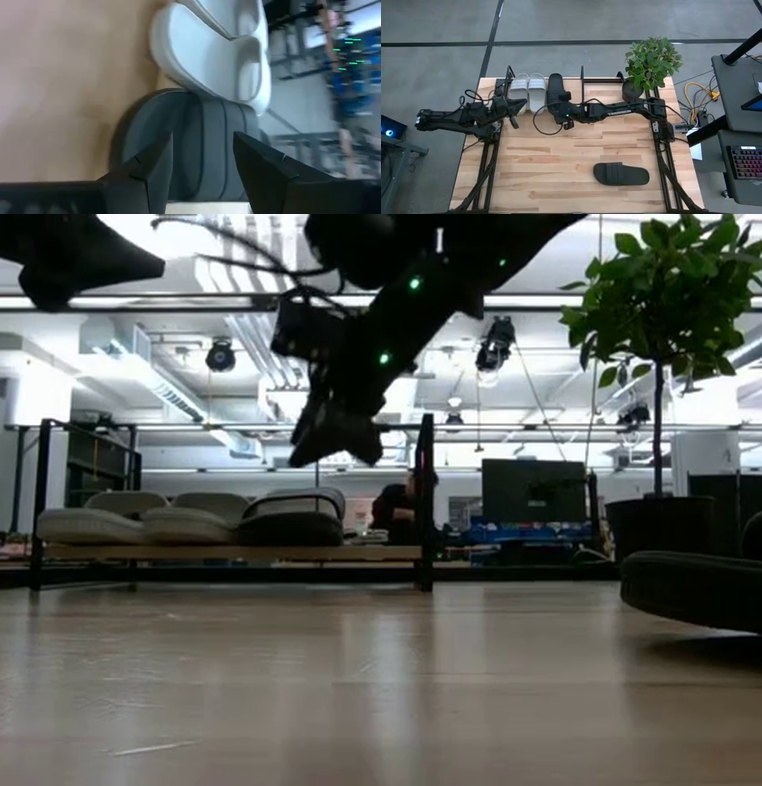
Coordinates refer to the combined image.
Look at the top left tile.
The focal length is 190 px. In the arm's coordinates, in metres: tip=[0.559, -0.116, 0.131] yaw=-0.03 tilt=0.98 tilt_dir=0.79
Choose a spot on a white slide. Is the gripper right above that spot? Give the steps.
White slide: pixel (215, 53)
Going straight down, the gripper lands at: (111, 148)
Offset right in the picture ≈ 0.087 m
Offset up in the picture ≈ 0.116 m
Picture right, in the arm's axes = (cos(yaw), sin(yaw)) = (cos(-0.03), sin(-0.03)) = (1.000, -0.030)
Picture up, in the arm's axes = (-sin(yaw), cos(yaw)) = (0.030, 1.000)
Move = offset right × picture right + offset up × picture up = 0.087 × (1.000, -0.030) + 0.116 × (0.030, 1.000) = (0.090, 0.113) m
Target = tip + move = (0.559, -0.116) + (0.090, 0.113) = (0.649, -0.003) m
Distance to move = √(0.090² + 0.113²) = 0.144 m
Lined up (within 0.02 m)? 0.144 ≥ 0.02, so no
